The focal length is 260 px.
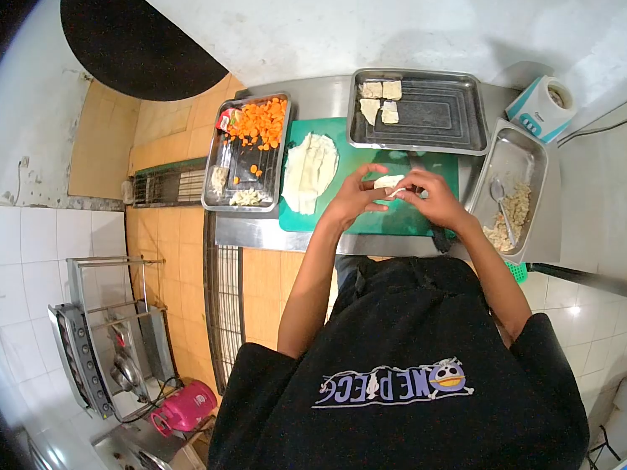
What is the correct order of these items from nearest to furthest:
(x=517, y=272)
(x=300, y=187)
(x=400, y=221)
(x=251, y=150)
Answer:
1. (x=400, y=221)
2. (x=300, y=187)
3. (x=251, y=150)
4. (x=517, y=272)

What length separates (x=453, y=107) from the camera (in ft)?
1.75

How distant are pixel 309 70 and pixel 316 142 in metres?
0.22

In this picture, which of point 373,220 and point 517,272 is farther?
point 517,272

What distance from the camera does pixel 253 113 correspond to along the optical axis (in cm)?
69.5

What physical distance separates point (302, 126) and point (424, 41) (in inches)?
14.95

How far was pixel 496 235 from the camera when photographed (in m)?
0.51

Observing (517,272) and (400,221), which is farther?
(517,272)

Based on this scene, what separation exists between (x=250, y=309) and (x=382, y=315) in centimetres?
142.5

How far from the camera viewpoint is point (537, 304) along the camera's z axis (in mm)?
1079

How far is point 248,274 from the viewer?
1608 mm

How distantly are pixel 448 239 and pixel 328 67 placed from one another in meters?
0.54

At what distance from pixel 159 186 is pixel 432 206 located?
2.16 meters

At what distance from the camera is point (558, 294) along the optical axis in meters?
1.03

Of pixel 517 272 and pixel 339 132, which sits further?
pixel 517 272

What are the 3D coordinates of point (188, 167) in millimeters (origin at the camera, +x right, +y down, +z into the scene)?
(-1014, -524, 1836)

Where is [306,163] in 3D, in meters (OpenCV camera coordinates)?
(-0.021, -0.181, 0.640)

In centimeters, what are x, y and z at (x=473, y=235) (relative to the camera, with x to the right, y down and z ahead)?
(27.7, 0.1, 38.6)

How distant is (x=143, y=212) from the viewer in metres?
1.94

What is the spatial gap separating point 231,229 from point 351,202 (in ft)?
1.34

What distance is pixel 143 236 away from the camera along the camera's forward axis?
195.2cm

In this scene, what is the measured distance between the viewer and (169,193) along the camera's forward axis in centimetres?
183.2

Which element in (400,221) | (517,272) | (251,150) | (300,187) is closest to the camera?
(400,221)
